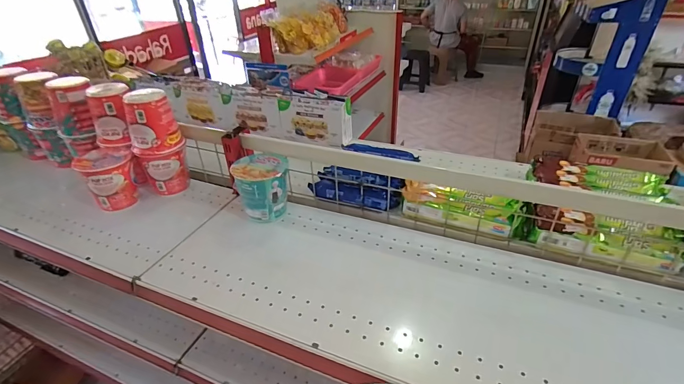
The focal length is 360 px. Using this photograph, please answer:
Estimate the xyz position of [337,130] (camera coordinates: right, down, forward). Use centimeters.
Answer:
(-1.2, -16.0, 92.5)

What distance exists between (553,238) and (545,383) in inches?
9.69

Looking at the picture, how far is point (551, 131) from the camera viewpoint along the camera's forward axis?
1.823m

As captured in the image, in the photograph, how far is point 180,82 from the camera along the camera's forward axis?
3.488 feet

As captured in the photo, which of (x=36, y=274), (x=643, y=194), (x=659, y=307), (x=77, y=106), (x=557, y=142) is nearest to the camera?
(x=659, y=307)

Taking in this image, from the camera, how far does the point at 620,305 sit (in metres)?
0.513

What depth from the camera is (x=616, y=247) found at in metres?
0.555

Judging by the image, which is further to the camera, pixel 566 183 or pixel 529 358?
pixel 566 183

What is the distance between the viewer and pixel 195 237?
2.210 feet

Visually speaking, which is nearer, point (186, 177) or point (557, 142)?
point (186, 177)

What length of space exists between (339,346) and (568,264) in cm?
41.1

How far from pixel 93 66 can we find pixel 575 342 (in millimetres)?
1753

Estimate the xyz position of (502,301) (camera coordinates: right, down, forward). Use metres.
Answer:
(0.235, 0.161, 0.522)

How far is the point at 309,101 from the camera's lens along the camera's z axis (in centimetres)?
89.9

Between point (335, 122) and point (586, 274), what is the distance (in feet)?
2.025

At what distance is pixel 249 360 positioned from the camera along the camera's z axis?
2.341ft

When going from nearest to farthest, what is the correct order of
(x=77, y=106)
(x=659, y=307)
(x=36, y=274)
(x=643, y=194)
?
(x=659, y=307) < (x=643, y=194) < (x=77, y=106) < (x=36, y=274)

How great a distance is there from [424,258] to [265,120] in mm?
598

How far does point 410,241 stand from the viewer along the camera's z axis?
65.4 centimetres

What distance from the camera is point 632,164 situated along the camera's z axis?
5.161 ft

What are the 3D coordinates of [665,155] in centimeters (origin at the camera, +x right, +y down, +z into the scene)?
(147.4, -16.5, 162.3)

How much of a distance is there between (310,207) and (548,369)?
1.636 ft

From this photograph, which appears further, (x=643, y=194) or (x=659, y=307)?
(x=643, y=194)
